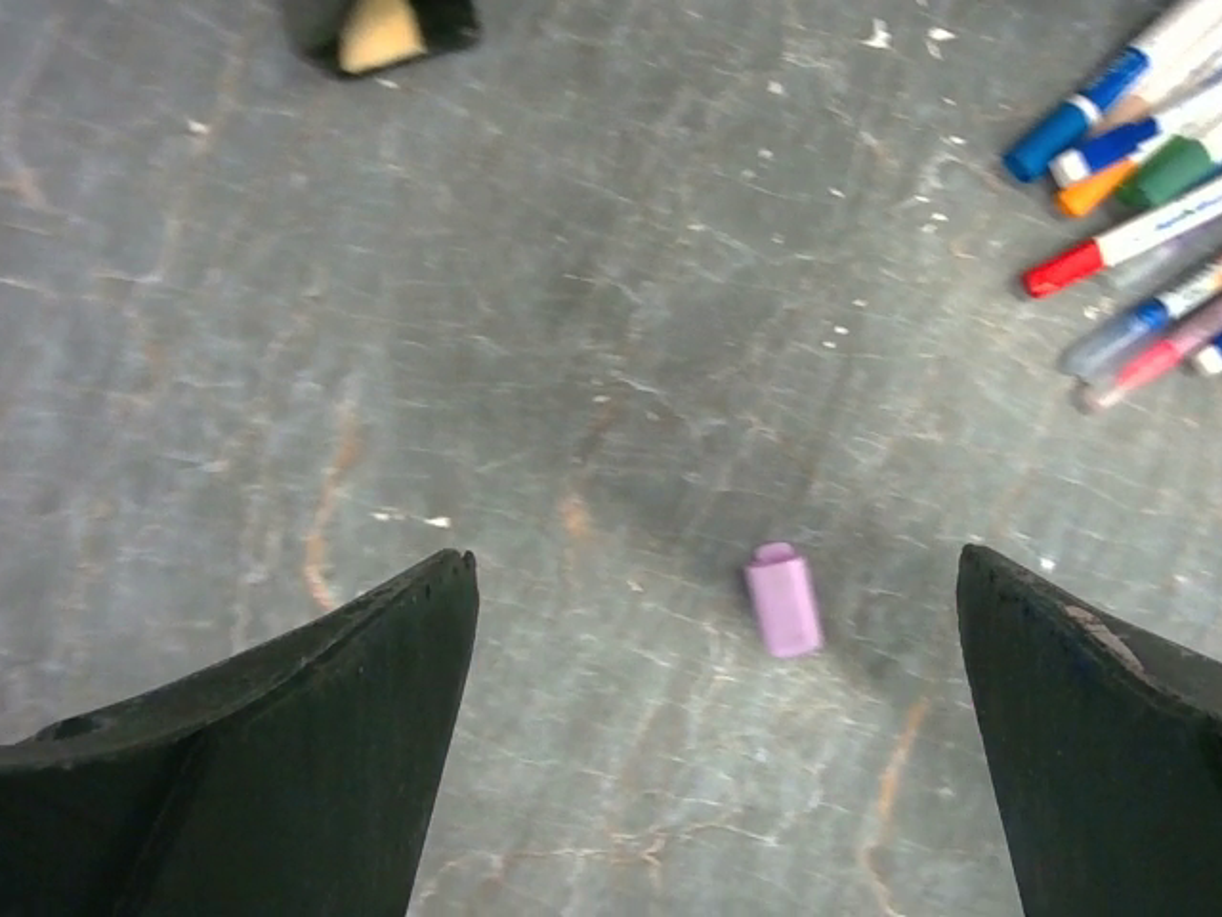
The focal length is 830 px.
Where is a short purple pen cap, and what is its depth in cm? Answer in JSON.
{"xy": [774, 572], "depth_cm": 33.1}
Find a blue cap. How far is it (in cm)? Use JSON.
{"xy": [1062, 128], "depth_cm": 31.9}
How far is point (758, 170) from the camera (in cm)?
33.4
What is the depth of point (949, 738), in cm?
35.5
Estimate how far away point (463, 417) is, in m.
0.341
